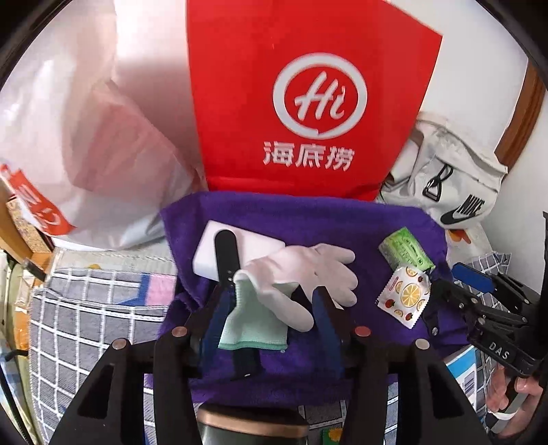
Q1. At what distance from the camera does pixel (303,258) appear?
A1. 19.2 cm.

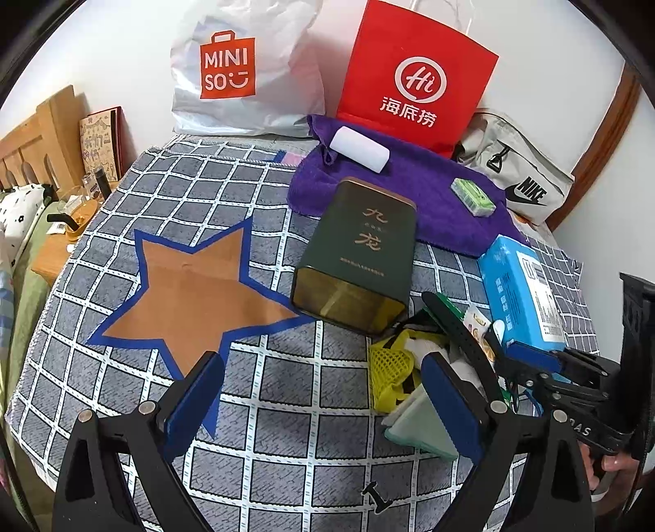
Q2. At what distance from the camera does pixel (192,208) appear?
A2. 24.0 cm.

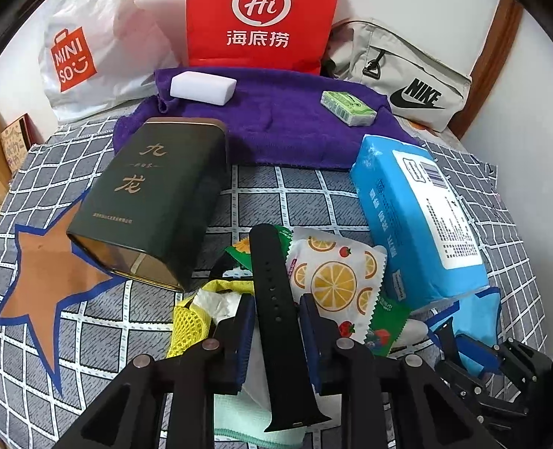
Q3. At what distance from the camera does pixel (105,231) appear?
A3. 9.7 cm.

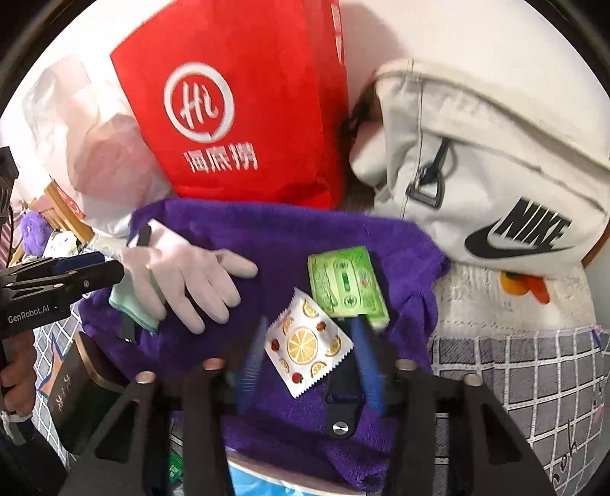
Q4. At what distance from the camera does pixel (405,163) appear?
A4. 18.3 cm.

